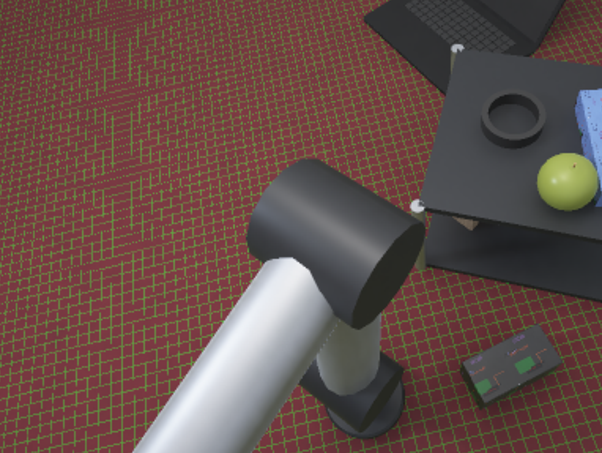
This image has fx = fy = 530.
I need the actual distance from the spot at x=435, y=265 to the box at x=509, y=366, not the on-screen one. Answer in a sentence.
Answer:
In the real scene, the spot at x=435, y=265 and the box at x=509, y=366 are separated by 23.1 cm, point to point.
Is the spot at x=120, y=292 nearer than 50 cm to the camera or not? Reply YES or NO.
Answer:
NO.
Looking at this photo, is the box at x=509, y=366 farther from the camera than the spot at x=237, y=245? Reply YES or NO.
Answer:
NO.
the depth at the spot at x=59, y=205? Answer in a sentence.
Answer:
In this image, the depth of the spot at x=59, y=205 is roughly 120.6 cm.
